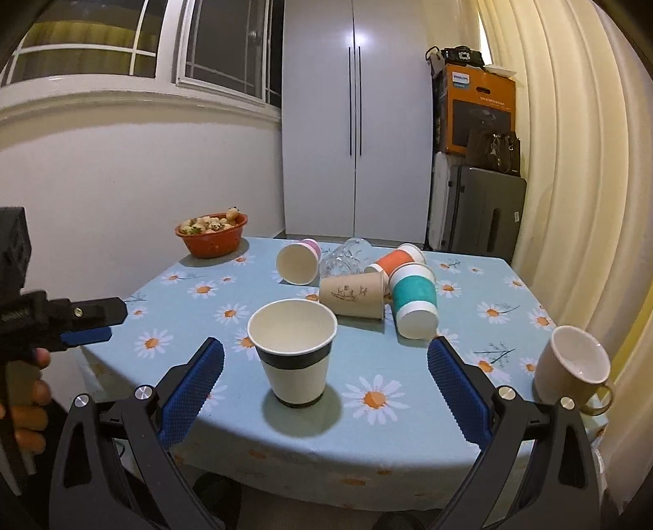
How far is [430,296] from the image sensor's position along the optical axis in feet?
1.010

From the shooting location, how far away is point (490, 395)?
62mm

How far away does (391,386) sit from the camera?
0.244 m

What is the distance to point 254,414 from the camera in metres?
0.211

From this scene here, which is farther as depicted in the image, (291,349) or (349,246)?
(349,246)

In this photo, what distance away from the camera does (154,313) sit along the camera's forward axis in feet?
1.153

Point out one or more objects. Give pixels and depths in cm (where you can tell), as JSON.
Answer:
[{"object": "tablecloth", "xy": [471, 310], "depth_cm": 36.3}, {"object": "pink-banded cup", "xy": [297, 261], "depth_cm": 43.5}, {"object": "teal-banded cup", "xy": [412, 301], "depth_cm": 30.1}, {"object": "beige mug", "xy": [573, 370]}, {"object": "glass", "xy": [345, 256]}, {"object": "orange-banded cup", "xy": [395, 257], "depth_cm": 40.8}]

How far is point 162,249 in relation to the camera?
769 millimetres

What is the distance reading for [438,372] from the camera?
0.309ft

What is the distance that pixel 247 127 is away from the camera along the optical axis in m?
1.205

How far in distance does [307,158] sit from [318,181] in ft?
0.595

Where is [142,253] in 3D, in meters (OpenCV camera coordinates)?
(-0.604, -0.041, 0.673)

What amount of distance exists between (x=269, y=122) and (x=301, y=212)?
688 mm

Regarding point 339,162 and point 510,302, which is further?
point 339,162

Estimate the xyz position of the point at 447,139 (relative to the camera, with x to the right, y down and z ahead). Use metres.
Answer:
(0.667, -0.694, 1.157)

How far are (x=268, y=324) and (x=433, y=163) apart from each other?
1.634 m

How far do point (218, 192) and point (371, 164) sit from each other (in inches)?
38.87

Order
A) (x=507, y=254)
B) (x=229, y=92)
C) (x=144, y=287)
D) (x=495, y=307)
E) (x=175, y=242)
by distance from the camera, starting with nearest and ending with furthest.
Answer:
(x=495, y=307)
(x=144, y=287)
(x=175, y=242)
(x=229, y=92)
(x=507, y=254)
